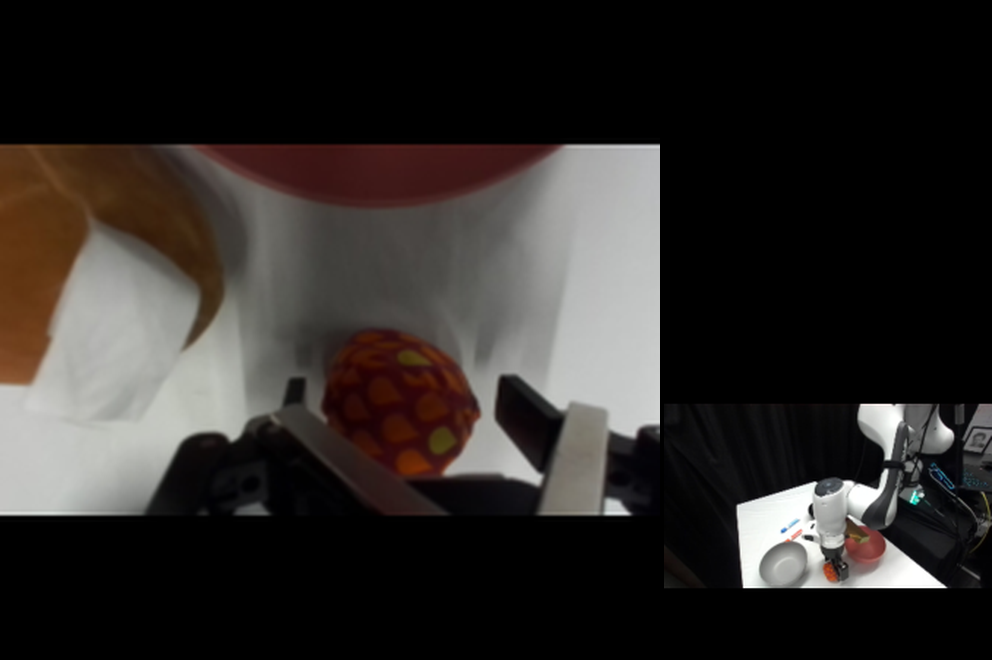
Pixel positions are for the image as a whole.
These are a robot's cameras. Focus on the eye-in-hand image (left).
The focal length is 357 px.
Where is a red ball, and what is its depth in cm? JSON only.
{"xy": [402, 402], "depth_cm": 12.0}
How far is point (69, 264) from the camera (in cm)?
7.9
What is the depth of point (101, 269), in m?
0.070
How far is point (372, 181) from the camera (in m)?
0.101
